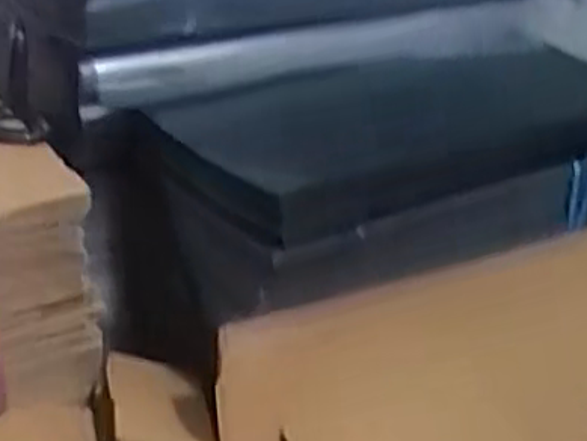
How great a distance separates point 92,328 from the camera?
75.7cm

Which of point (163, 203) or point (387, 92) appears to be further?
point (387, 92)

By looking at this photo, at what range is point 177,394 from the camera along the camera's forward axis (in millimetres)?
755

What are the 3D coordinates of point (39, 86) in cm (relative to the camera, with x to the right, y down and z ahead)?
(-24.4, -12.8, 84.6)

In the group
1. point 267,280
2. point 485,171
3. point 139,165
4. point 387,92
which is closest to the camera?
point 267,280

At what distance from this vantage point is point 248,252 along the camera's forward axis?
68.3 cm

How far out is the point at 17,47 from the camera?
31.61 inches

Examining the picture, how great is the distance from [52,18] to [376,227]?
318 mm

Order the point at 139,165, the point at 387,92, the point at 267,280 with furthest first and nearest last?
the point at 387,92 → the point at 139,165 → the point at 267,280

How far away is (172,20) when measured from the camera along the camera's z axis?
78.2cm

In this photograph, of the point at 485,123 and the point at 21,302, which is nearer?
the point at 21,302

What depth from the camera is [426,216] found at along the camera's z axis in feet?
2.624

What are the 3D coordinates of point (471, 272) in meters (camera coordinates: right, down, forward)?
(0.169, 0.050, 0.854)

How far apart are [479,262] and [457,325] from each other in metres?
0.076

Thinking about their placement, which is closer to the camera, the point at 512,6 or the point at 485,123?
the point at 485,123

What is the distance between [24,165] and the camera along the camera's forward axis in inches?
28.31

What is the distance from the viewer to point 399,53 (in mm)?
1062

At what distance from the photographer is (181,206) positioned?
0.734 meters

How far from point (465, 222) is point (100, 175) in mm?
343

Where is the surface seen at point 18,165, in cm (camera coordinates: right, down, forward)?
(-22.5, -4.5, 71.8)

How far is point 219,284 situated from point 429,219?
0.708ft

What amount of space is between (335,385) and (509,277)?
0.816ft

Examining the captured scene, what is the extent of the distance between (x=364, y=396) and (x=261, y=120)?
325mm
